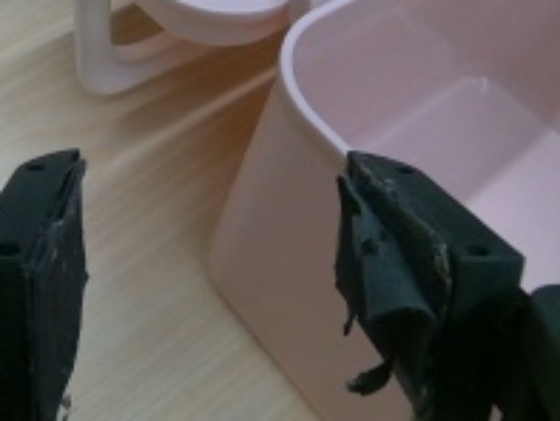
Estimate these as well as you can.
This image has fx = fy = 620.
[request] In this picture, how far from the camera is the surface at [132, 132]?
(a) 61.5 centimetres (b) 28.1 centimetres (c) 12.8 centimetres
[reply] (b)
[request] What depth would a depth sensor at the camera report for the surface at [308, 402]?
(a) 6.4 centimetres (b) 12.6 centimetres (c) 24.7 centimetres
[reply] (c)
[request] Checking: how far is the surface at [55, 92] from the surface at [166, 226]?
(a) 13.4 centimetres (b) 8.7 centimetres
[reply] (b)
